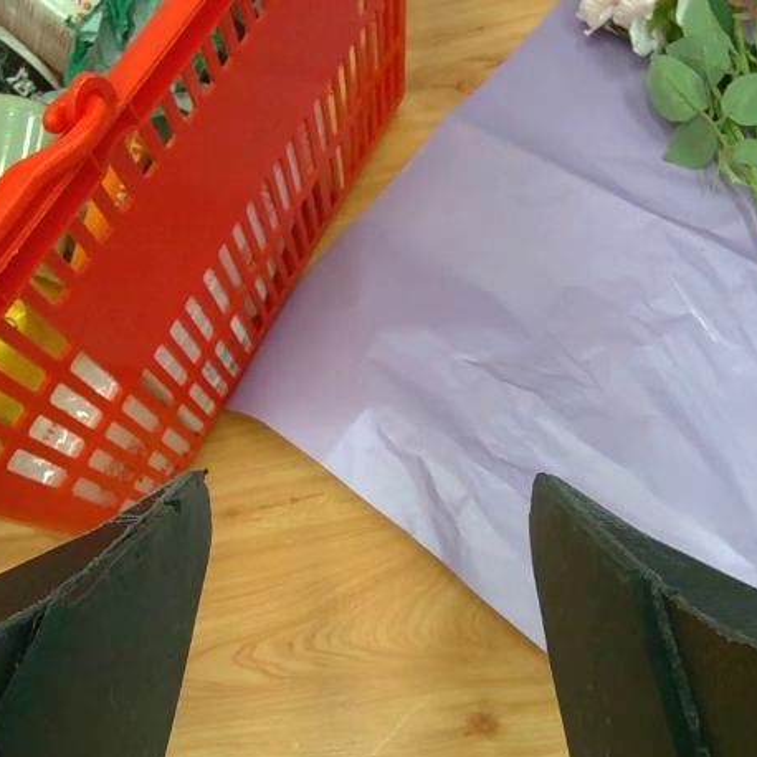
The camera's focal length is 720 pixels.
Within the frame, could more equal-width items be lined up side by side to the left of the lilac paper at (534, 326) than to its right?
=> yes
Want the lilac paper at (534, 326) closer to the image centre? Push it from which side, right or left?
=> right
